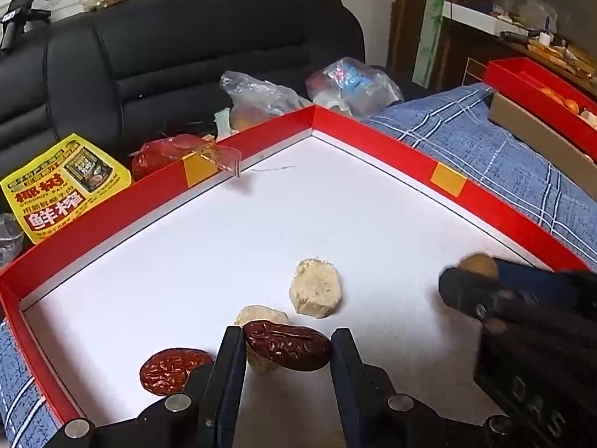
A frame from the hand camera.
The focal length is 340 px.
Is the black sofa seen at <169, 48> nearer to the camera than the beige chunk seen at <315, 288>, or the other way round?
The beige chunk
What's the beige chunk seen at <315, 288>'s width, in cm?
About 2.4 cm
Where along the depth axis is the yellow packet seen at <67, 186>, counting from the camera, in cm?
About 58.2 cm
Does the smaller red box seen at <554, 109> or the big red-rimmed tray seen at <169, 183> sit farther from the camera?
The smaller red box
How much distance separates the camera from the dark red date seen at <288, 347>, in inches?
About 4.5 in
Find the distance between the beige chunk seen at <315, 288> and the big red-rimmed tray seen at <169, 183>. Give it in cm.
About 10.4 cm
